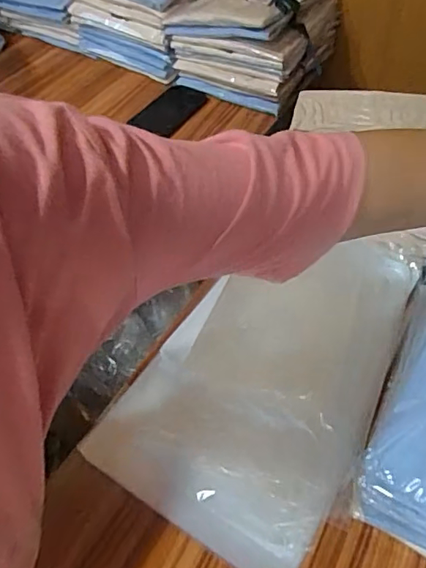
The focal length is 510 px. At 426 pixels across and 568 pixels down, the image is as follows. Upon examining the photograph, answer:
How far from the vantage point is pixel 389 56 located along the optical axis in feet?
3.308

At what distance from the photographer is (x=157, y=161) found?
0.850ft

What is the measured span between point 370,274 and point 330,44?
1.862 feet

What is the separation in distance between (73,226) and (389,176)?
0.224m

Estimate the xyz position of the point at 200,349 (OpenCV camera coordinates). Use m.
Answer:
(-0.009, 0.064, 0.572)

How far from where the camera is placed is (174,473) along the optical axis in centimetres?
52.2

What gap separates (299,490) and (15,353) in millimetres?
330

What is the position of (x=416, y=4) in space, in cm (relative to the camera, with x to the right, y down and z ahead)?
(42.5, -58.2, 94.0)

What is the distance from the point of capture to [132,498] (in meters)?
0.525

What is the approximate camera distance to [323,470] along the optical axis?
475 mm

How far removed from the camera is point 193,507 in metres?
0.511

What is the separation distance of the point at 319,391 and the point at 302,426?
4.2cm

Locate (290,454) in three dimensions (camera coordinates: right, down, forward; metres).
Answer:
(0.076, 0.150, 0.488)

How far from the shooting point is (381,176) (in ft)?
1.121

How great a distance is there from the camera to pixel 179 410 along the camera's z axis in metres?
0.535

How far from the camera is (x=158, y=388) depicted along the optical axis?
1.871 feet

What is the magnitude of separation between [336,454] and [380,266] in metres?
0.238
